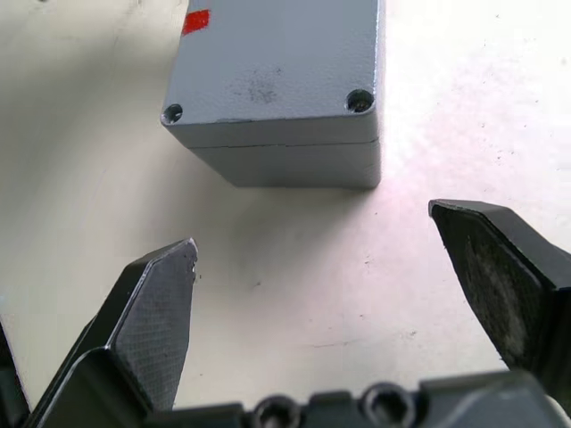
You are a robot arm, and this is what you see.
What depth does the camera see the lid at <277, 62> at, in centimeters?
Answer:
10.9
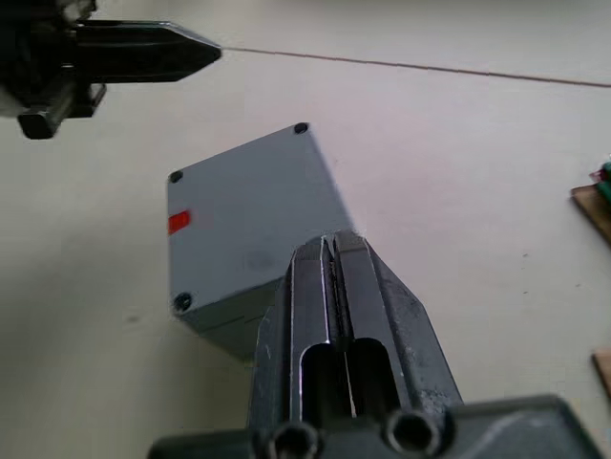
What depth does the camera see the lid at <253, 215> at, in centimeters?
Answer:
13.5
